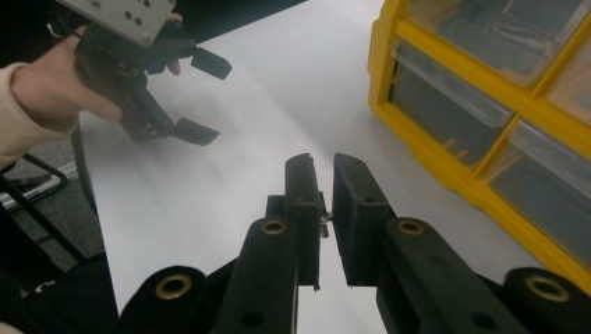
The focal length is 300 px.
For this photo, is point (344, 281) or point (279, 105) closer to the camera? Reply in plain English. Point (344, 281) is nearer.
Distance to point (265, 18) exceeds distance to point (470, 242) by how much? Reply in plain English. Around 23.2 cm, I think.
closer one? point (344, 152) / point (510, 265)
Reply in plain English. That would be point (510, 265).
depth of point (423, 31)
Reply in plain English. Approximately 24.1 cm.
